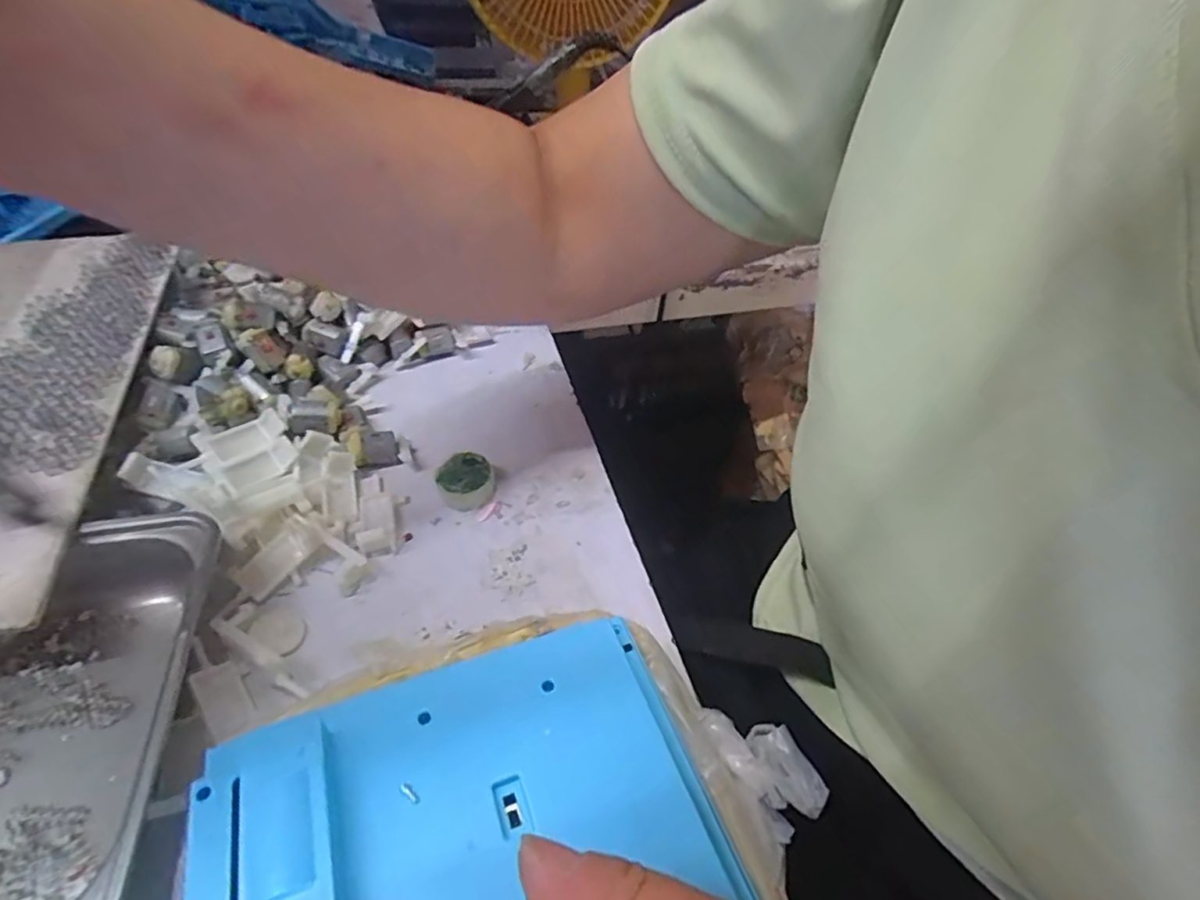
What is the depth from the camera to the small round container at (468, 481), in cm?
36.6
